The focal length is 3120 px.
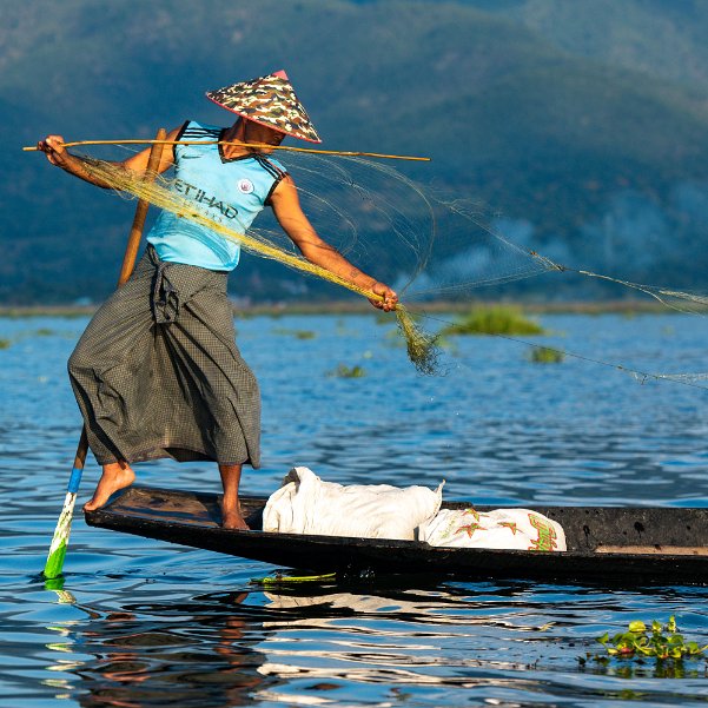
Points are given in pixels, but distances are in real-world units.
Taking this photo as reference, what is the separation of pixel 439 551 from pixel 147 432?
5.76 ft

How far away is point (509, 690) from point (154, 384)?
4510 millimetres

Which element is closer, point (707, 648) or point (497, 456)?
point (707, 648)

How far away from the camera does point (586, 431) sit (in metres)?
33.0

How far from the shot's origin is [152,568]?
55.5ft

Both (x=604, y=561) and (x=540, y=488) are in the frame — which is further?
(x=540, y=488)

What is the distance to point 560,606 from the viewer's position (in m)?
14.8

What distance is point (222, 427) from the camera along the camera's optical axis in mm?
15352

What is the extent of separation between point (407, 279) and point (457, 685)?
5260mm

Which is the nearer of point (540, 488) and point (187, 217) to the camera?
point (187, 217)

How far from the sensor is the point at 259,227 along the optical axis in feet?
52.3

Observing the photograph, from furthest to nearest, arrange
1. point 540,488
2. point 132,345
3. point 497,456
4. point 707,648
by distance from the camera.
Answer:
point 497,456
point 540,488
point 132,345
point 707,648

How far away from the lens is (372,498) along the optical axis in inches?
632

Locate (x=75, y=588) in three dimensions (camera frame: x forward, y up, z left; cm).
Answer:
(1569, -118, 140)

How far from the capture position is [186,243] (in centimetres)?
1513

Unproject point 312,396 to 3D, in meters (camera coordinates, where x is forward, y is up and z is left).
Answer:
(41.78, -0.57, 0.55)

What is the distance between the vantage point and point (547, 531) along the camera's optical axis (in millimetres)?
16312

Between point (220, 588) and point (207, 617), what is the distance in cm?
149

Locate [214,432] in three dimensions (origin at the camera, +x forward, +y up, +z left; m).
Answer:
(15.48, -0.39, 0.69)

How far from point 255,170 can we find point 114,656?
10.9ft

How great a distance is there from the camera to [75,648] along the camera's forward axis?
42.9ft

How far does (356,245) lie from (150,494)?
1.80 meters

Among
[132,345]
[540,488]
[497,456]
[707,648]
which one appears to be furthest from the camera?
[497,456]
